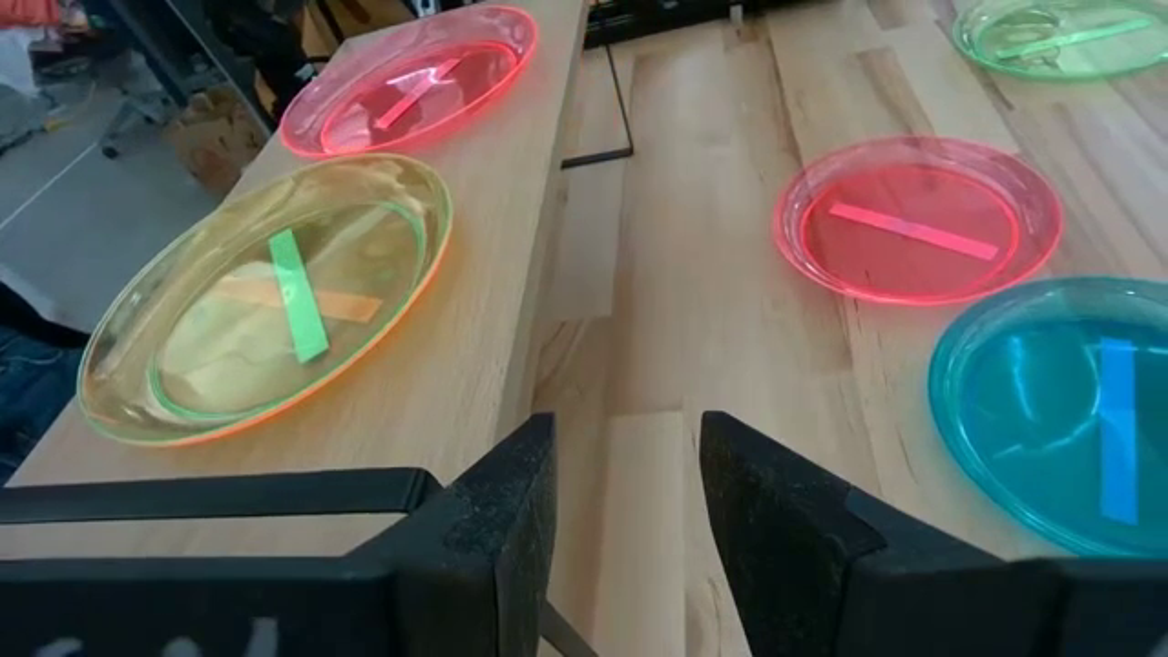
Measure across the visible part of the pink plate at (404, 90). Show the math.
Real size: about 15.5 cm
Opposite edges: (280, 128), (535, 38)
Size in pixels = sqrt((535 - 280)^2 + (128 - 38)^2) = 270 px
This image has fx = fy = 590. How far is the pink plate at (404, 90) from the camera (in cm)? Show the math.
Depth = focal length * real size / size in pixels = 590 * 15.5 / 270 = 33.9 cm
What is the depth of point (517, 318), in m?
0.207
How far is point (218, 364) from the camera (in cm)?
22.8
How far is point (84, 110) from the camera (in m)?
3.160
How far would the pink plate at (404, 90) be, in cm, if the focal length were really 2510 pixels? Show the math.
Depth = focal length * real size / size in pixels = 2510 * 15.5 / 270 = 144.1 cm
